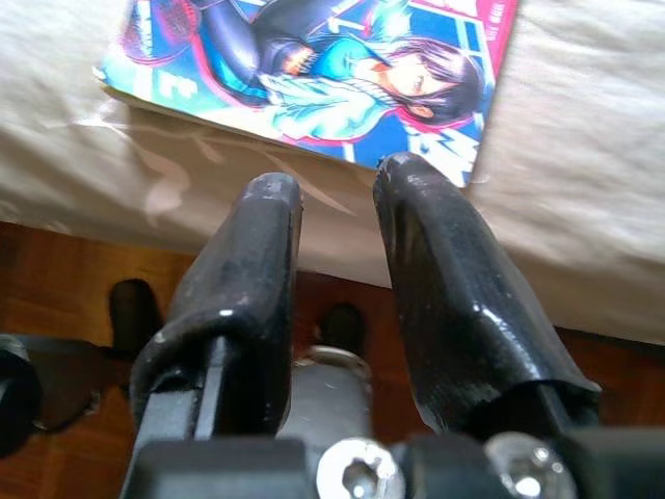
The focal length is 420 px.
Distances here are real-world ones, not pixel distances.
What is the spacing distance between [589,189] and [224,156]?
216mm

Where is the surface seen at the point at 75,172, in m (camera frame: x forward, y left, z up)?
(0.272, 0.165, 0.049)

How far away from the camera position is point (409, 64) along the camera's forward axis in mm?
240

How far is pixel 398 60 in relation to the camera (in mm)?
240

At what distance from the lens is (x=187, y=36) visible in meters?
0.24

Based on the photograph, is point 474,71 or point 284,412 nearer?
point 284,412

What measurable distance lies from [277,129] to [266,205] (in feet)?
0.59

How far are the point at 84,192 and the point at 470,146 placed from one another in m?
0.25

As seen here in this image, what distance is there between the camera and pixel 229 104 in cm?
24.3

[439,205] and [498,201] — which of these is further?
[498,201]

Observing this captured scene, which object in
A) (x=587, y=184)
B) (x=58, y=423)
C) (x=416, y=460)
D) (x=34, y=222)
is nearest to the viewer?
(x=416, y=460)

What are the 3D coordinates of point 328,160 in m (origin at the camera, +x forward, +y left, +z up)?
(0.245, 0.000, 0.051)

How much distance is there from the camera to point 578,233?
9.59 inches

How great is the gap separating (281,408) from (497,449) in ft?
0.12

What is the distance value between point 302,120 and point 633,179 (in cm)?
19.3

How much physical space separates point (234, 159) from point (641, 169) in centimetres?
23.8

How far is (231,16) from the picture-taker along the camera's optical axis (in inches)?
9.53

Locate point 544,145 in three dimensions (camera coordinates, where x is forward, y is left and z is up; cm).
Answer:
(23.8, -12.5, 5.9)

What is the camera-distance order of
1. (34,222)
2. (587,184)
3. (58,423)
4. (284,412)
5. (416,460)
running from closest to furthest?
(416,460) < (284,412) < (587,184) < (34,222) < (58,423)

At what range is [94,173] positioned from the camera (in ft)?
0.89

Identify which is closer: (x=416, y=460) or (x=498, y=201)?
(x=416, y=460)

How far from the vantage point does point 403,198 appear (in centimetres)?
7.7

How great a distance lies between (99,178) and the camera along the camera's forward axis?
27.1 cm
